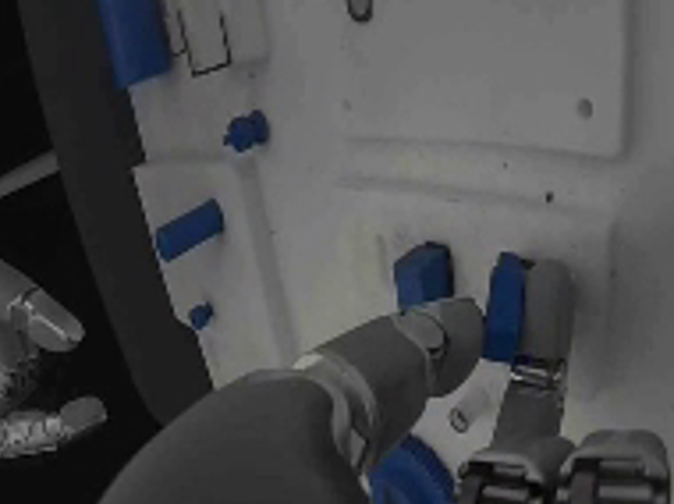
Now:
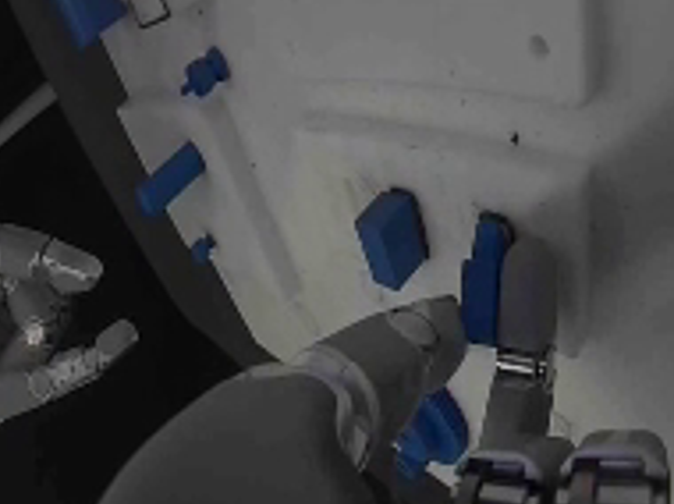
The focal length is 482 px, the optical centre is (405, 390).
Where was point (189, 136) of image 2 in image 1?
[213, 193]
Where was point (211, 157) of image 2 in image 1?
[232, 216]
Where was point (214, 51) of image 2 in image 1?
[257, 113]
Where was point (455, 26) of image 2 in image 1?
[513, 92]
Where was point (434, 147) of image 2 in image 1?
[475, 203]
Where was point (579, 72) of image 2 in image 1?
[616, 131]
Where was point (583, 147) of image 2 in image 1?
[609, 203]
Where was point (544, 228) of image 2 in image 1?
[572, 273]
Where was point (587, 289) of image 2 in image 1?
[604, 333]
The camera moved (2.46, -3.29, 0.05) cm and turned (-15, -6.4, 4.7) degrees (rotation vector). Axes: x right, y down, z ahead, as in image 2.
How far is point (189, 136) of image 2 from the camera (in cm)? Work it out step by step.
Match in image 1: (213, 193)
Lens distortion: too large to triangulate
Depth ≈ 22.4 cm
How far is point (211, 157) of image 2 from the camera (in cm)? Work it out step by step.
Match in image 1: (232, 216)
Lens distortion: too large to triangulate
Depth ≈ 22.4 cm
